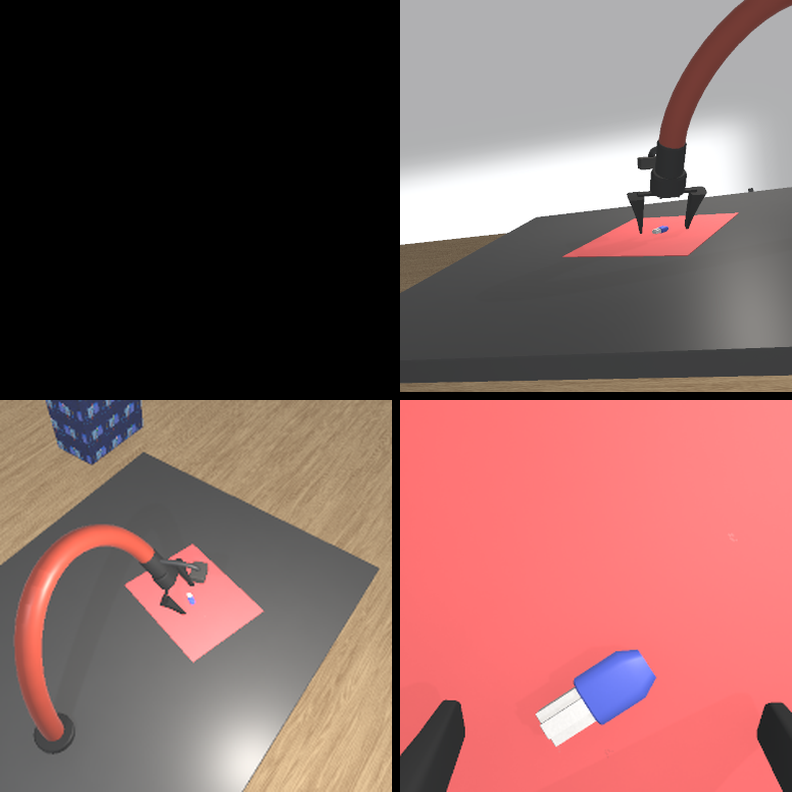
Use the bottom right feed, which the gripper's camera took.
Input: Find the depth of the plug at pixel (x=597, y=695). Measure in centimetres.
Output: Around 11.5 cm.
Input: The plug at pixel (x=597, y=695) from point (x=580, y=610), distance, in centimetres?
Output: It comes to 2.9 cm.
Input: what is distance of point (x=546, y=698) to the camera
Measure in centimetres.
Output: Roughly 12.7 cm.
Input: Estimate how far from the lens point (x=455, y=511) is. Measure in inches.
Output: It's roughly 5.2 in from the lens.
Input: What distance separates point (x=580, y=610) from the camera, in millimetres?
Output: 129 mm from the camera.
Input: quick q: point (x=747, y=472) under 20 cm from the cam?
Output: Yes.
